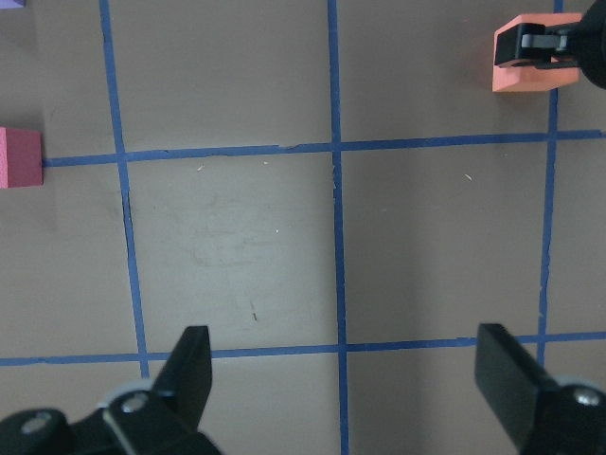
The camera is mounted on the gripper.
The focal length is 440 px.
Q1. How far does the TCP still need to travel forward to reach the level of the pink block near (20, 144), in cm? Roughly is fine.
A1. Estimated 31 cm.

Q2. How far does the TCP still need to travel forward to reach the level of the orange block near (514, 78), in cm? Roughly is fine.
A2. Estimated 31 cm.

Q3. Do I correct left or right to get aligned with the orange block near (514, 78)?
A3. Should be right.

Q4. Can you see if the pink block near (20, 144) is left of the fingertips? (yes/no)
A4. Yes.

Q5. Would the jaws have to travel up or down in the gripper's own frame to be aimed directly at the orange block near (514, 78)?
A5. It's up in the gripper's frame.

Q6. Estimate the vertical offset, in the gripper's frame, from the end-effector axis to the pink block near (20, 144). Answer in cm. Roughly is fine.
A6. The gripper should go 6 cm up.

